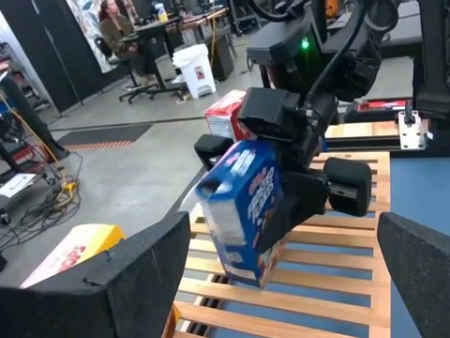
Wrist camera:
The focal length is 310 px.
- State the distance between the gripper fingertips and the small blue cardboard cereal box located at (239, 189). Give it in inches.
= 5
